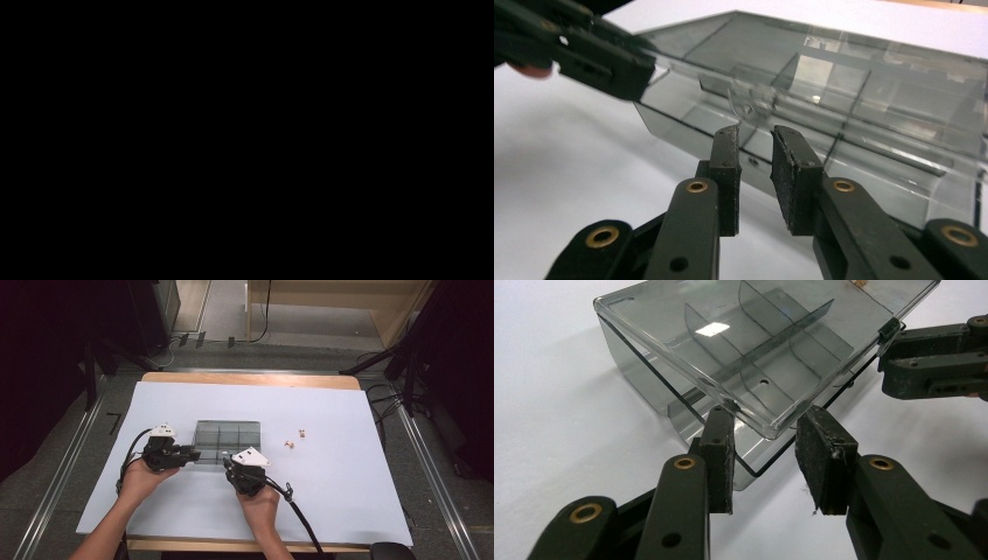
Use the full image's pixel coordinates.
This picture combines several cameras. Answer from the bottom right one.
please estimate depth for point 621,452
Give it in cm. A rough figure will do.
15
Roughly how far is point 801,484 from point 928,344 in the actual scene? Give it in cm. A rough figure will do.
11
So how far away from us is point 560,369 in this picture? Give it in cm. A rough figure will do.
16
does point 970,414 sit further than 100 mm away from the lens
yep
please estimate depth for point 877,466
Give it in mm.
60
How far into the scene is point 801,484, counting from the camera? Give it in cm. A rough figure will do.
16
